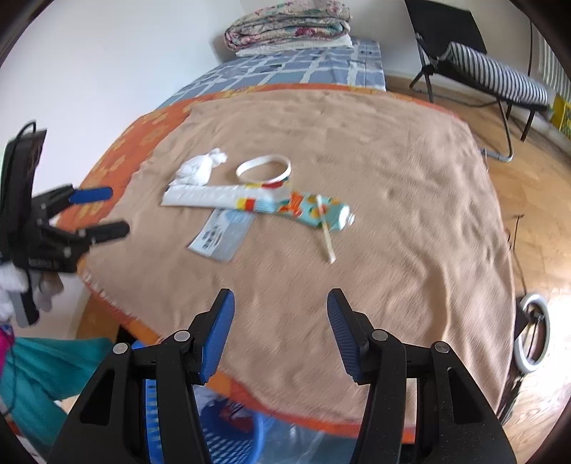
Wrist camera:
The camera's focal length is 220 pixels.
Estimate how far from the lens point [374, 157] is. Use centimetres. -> 26.9 cm.
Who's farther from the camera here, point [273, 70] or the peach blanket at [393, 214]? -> Point [273, 70] is farther.
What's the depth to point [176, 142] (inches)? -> Looks like 15.6 in.
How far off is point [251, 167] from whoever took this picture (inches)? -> Estimated at 11.9 in.
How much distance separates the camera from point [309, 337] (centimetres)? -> About 17.8 cm.
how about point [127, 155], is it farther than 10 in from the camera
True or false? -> True.
